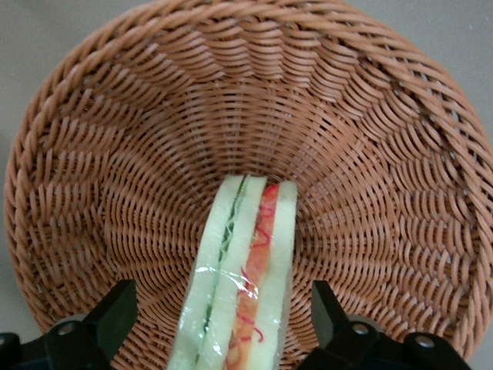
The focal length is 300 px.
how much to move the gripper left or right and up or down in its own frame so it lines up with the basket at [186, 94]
2.8 cm to the left, then 10.7 cm up.

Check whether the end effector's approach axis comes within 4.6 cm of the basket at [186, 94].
No.

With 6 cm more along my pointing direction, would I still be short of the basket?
No.

